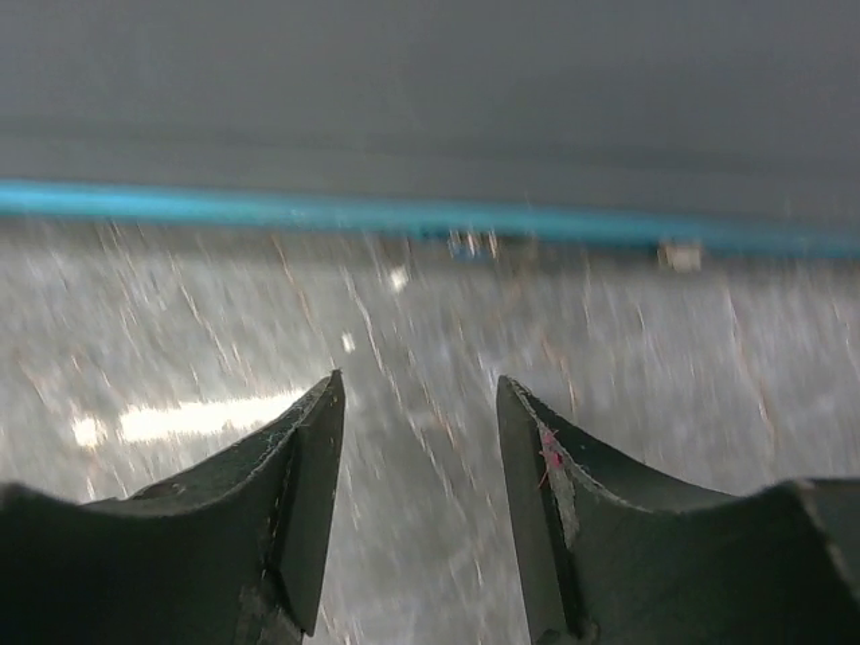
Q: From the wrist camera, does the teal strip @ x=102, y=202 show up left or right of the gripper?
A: left
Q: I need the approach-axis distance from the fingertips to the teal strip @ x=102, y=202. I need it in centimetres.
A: about 4 centimetres
